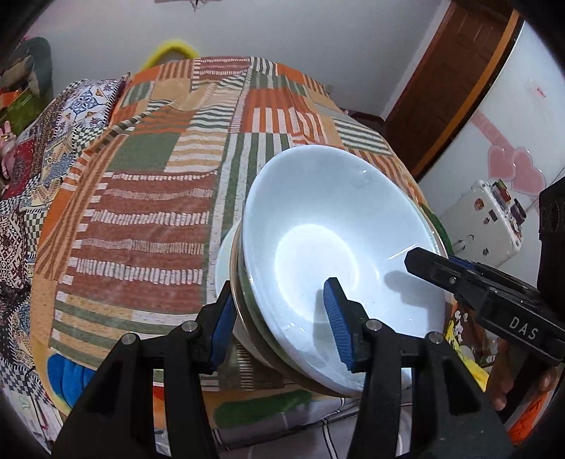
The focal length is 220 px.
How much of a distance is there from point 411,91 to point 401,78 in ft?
0.669

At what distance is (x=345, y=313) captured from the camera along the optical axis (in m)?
0.083

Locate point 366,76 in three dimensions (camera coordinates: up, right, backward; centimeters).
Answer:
(140.3, 76.1, -153.6)

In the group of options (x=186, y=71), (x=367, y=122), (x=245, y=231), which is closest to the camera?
(x=245, y=231)

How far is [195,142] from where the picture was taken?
0.310 metres

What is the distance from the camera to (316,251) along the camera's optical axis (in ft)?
0.476

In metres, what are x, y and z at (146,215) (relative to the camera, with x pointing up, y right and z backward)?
(0.016, -0.165, -0.224)

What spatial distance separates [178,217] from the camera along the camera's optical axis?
231 mm

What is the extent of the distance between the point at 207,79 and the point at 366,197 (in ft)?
2.145

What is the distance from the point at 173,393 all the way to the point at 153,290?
176 mm

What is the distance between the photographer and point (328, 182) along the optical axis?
14.3cm

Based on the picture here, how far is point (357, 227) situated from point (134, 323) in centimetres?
22.2

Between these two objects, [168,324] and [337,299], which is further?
[168,324]

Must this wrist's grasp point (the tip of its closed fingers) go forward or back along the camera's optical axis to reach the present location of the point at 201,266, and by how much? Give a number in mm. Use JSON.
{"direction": "forward", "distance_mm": 77}

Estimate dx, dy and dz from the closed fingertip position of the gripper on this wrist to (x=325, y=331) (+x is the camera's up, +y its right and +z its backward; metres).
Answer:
(-0.025, 0.024, 0.016)

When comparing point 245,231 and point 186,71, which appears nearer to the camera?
point 245,231

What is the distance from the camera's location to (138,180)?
0.251 meters

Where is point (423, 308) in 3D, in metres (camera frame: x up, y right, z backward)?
(-0.056, 0.099, -0.124)

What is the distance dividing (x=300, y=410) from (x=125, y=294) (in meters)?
0.219

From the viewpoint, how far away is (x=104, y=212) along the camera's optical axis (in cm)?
21.2

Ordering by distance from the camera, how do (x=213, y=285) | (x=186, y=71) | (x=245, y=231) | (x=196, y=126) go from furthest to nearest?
(x=186, y=71)
(x=196, y=126)
(x=213, y=285)
(x=245, y=231)

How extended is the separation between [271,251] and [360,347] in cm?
7.5

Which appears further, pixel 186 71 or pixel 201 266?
pixel 186 71

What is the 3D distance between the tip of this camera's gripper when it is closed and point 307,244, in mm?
32

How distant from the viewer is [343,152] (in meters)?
0.136

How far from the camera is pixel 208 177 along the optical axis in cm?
26.8

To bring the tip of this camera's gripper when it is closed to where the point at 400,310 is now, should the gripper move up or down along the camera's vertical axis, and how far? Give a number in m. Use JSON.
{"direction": "down", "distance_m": 0.024}
